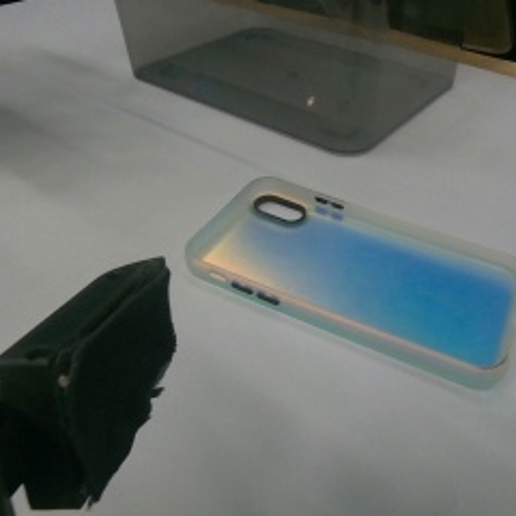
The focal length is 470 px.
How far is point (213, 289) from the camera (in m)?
0.21
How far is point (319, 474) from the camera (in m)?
0.15
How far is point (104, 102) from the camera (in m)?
0.34
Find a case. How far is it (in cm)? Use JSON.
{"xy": [407, 289], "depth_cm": 21.1}
